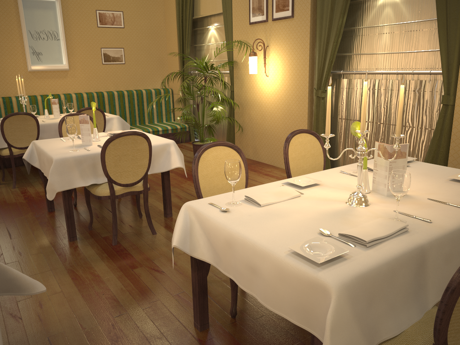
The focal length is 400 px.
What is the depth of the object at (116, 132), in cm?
431.4
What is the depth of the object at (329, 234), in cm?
159.9
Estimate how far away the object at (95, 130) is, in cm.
391.7
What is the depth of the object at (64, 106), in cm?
622.5
